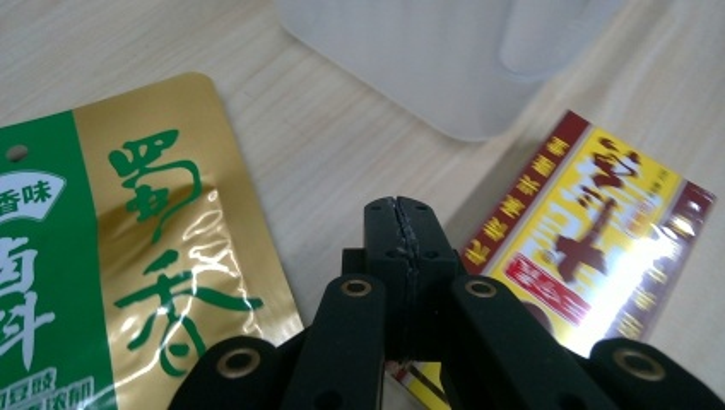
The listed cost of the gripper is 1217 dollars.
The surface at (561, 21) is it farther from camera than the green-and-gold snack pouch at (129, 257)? yes
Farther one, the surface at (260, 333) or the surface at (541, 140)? the surface at (541, 140)
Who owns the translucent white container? The photo cannot show that.
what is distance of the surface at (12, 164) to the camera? around 14.9 cm
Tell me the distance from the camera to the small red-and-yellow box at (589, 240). around 13.3 cm
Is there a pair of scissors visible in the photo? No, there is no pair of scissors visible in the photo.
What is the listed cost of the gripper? The listed cost of the gripper is 1217 dollars.
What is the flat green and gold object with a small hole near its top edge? It is a packaged pouch with Chinese lettering printed on it.
